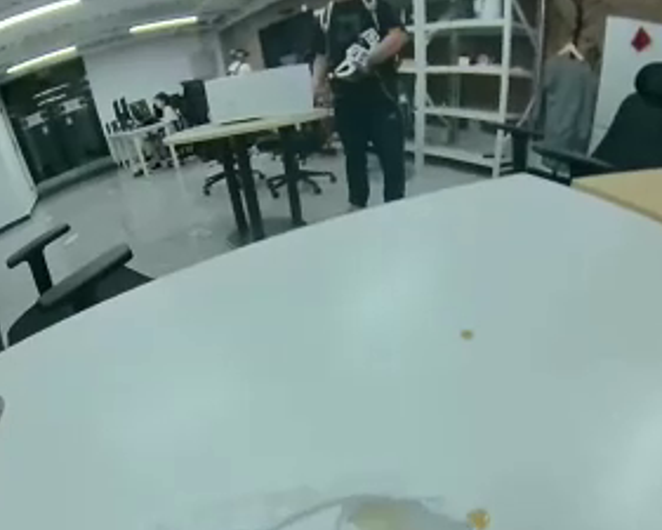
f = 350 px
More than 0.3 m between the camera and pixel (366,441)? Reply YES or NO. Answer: NO.
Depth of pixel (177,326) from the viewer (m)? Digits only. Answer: 0.24
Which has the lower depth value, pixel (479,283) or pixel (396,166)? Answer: pixel (479,283)
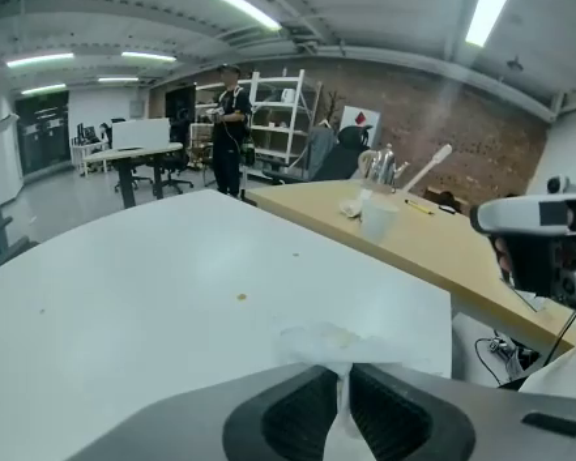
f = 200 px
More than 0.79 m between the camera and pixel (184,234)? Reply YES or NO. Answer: NO.
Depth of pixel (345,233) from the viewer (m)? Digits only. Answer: 0.41
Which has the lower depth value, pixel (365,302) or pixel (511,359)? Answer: pixel (365,302)
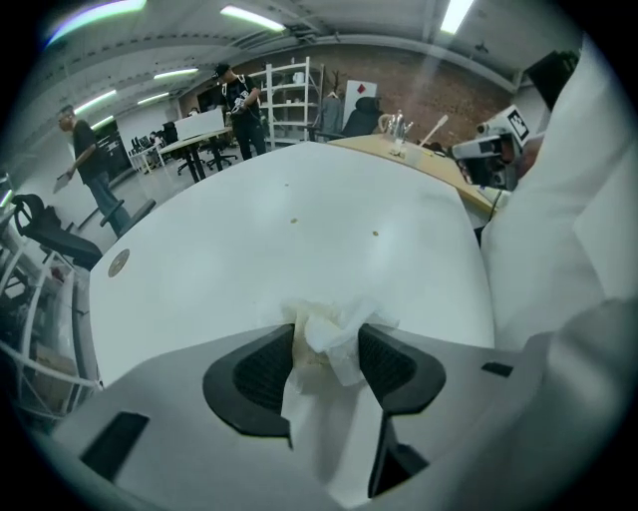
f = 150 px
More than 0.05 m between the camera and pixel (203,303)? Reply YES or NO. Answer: YES.
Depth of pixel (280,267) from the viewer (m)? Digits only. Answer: 0.16
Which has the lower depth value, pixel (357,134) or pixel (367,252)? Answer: pixel (367,252)
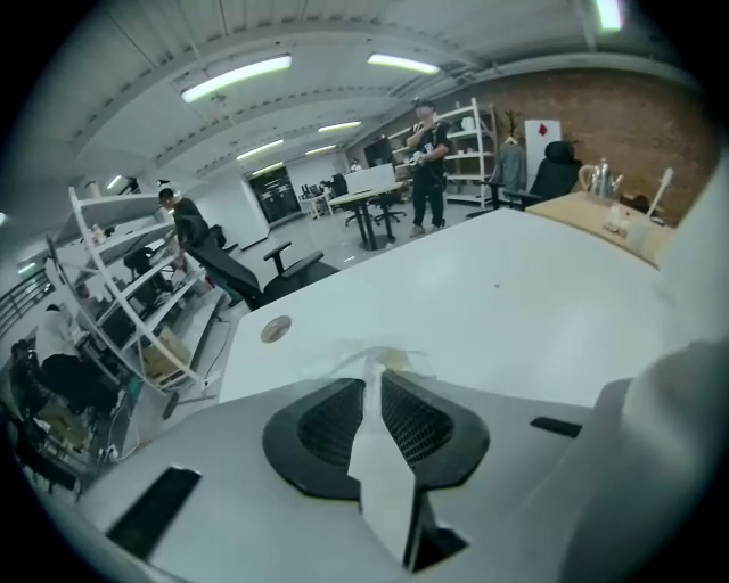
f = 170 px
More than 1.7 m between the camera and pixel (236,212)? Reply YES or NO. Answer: YES.
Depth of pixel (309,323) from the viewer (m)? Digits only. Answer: 0.24
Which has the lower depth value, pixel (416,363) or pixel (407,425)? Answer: pixel (407,425)
